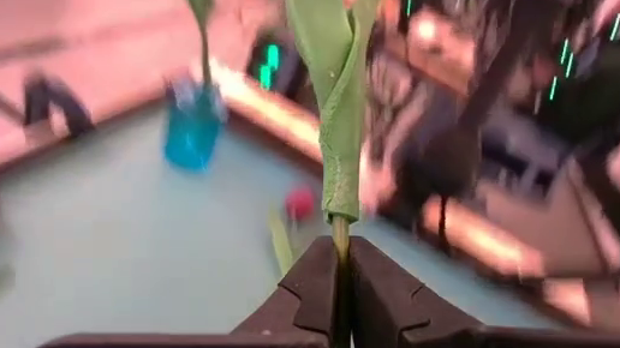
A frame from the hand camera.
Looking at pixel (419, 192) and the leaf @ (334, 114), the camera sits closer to the leaf @ (334, 114).
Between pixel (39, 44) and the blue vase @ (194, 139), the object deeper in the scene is pixel (39, 44).
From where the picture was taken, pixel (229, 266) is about thirty-nine centimetres away.
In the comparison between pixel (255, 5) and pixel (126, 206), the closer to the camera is pixel (126, 206).
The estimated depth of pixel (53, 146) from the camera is forty centimetres.
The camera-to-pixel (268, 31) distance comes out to two hundred centimetres.
